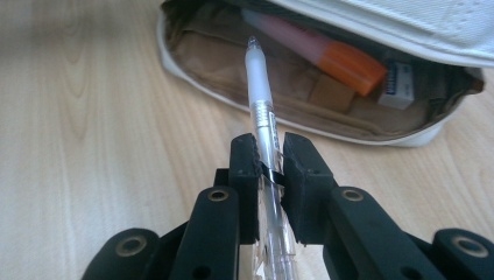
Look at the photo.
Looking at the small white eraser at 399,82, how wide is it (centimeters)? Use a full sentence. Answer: The small white eraser at 399,82 has a width of 2cm.
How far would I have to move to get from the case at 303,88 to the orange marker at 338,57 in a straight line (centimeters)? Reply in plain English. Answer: Straight-line distance, the case at 303,88 to the orange marker at 338,57: 3cm.
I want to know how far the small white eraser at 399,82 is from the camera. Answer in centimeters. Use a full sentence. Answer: Judging by eye, the small white eraser at 399,82 is 17cm from the camera.
